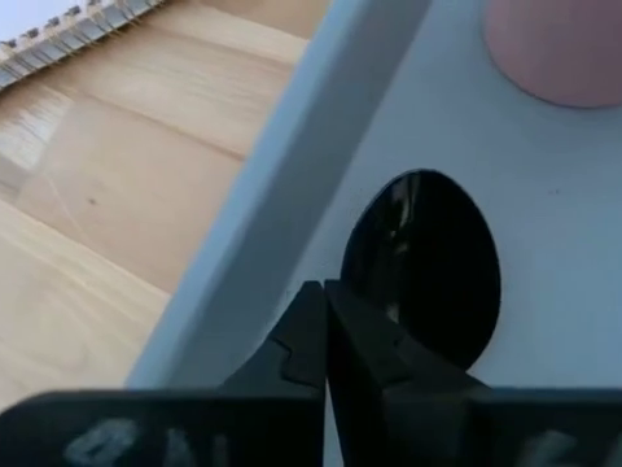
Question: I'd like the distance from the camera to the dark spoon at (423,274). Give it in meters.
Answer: The camera is 0.107 meters from the dark spoon at (423,274).

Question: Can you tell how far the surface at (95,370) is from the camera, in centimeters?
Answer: The depth is 12.2 centimeters.

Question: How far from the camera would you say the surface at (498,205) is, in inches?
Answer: Approximately 4.6 inches.

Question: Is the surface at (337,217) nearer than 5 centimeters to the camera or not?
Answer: no

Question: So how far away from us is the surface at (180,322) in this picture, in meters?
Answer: Approximately 0.103 meters.

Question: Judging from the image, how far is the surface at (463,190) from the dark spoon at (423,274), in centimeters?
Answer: Around 2.4 centimeters.

